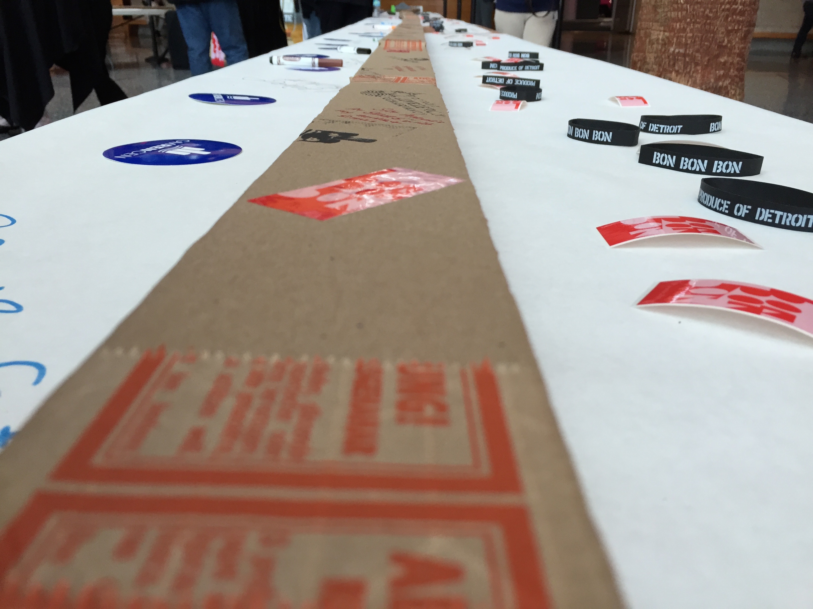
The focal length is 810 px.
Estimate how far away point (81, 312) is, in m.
0.304
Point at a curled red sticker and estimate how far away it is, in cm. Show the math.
Position in the image: (356, 193)
Edges: (250, 201), (462, 180)
Size in pixels = sqrt((462 - 250)^2 + (201 - 180)^2) = 213 px
Actual size: about 9.9 cm
Depth = focal length * actual size / size in pixels = 810 * 9.9 / 213 = 37.6 cm
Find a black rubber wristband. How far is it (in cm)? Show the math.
Position in the image: (700, 160)
Edges: (641, 153), (760, 165)
Size in pixels = sqrt((760 - 641)^2 + (165 - 153)^2) = 120 px
Actual size: about 6.5 cm
Depth = focal length * actual size / size in pixels = 810 * 6.5 / 120 = 43.9 cm
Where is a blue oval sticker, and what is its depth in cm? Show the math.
Position in the image: (172, 153)
Edges: (102, 154), (242, 149)
Size in pixels = sqrt((242 - 102)^2 + (154 - 149)^2) = 140 px
Actual size: about 7.9 cm
Depth = focal length * actual size / size in pixels = 810 * 7.9 / 140 = 45.7 cm
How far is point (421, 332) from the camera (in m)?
0.285
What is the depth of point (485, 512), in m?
0.241
